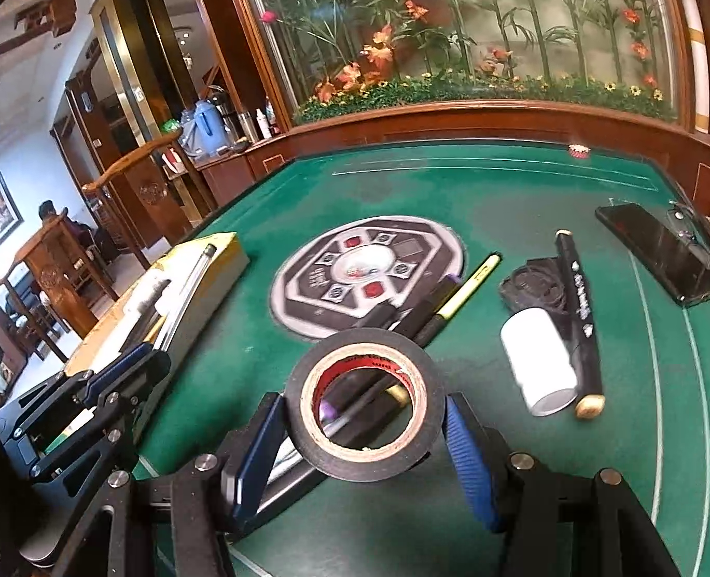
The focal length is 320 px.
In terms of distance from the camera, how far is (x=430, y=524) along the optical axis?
0.12 metres

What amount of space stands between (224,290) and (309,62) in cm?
139.5

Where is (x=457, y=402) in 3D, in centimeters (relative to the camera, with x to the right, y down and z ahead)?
(3.6, 3.9, 10.3)

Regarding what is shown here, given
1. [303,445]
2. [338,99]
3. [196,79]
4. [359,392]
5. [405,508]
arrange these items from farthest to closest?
1. [196,79]
2. [338,99]
3. [359,392]
4. [405,508]
5. [303,445]

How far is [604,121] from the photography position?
746 millimetres

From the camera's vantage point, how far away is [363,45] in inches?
41.19

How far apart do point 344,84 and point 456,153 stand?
3.238 feet

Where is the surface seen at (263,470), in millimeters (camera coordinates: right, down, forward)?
(-28, 54, 82)

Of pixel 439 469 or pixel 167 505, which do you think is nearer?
pixel 167 505

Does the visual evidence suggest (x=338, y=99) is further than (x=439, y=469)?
Yes

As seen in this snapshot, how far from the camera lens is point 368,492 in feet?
0.48

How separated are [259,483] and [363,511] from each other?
0.306 ft

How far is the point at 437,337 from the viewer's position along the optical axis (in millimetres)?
218

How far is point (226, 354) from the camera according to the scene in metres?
0.27

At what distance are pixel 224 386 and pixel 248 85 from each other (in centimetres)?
170.9

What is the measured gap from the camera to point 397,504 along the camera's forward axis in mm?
138

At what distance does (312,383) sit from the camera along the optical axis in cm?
11.8
